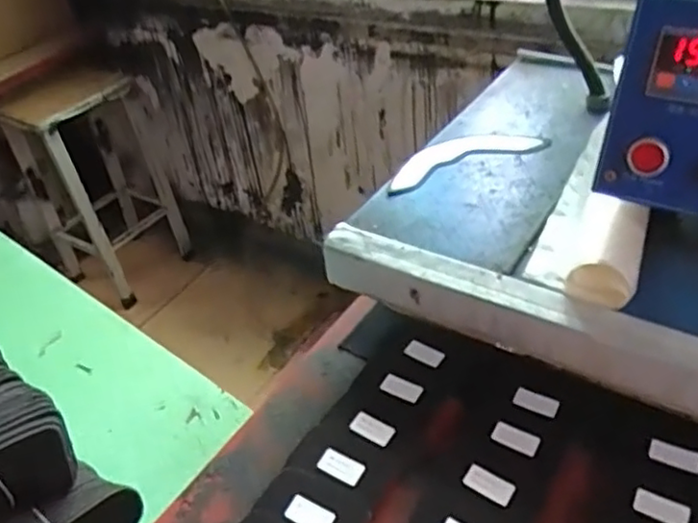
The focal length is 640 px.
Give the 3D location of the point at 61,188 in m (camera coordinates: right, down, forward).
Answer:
(-0.875, -0.221, 1.936)

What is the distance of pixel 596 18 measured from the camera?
114.1 cm

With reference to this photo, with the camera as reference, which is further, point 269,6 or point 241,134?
point 241,134

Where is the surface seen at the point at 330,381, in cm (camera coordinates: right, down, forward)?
(-2.0, 12.5, 66.6)

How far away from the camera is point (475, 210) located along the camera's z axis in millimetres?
658

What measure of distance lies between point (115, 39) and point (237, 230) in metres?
0.675

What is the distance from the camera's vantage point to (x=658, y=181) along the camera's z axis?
48.8cm

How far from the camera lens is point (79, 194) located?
184.8 cm

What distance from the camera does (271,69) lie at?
1.664m

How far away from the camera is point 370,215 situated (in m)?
0.676

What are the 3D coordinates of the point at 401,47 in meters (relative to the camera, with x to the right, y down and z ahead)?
(0.115, -0.470, 1.400)

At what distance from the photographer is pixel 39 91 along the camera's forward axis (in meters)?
1.600

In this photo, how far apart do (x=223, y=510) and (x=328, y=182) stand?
4.438 ft

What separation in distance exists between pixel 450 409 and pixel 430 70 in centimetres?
98.9

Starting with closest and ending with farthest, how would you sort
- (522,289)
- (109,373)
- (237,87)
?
(522,289) → (109,373) → (237,87)

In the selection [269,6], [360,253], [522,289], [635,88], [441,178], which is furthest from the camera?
[269,6]

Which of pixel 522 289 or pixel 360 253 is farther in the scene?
pixel 360 253

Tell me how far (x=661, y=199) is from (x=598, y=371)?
14.5 cm

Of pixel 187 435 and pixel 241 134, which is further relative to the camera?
pixel 241 134

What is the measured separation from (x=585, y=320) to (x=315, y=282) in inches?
61.25

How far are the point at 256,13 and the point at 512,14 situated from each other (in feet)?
2.114

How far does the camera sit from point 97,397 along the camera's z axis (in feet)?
2.568

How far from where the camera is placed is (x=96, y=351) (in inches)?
33.08
